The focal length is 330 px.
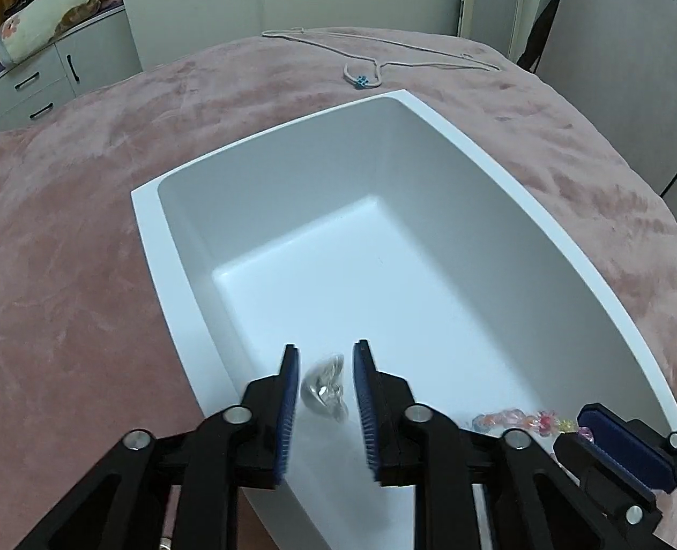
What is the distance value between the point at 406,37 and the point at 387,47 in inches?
3.40

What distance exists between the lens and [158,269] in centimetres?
12.4

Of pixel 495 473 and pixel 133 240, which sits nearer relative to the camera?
pixel 495 473

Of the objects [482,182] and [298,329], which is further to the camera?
[298,329]

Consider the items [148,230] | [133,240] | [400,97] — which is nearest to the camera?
[148,230]

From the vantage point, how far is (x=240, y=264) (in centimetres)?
23.5

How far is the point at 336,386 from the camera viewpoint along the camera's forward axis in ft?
0.650

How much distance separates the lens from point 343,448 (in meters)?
0.179

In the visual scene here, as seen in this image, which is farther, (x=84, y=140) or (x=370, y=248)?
(x=84, y=140)

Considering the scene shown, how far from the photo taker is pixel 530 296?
0.554 ft

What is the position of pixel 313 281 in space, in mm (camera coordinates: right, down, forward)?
(-17, 5, 233)

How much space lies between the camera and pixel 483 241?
188mm

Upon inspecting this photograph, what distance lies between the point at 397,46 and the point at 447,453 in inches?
21.53

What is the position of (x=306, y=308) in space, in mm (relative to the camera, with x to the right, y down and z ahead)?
(-22, 23, 223)

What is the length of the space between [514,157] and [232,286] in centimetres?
30.9

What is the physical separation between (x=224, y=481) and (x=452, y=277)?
20.9cm

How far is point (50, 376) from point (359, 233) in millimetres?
269

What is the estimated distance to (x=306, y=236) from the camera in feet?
0.825

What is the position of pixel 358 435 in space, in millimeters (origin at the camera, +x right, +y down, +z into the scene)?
(13, 98, 184)

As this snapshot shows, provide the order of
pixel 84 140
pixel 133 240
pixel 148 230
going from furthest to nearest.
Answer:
pixel 84 140
pixel 133 240
pixel 148 230

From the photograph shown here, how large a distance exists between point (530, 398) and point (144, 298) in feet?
0.929

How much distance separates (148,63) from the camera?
0.719 meters

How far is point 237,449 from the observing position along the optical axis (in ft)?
0.233
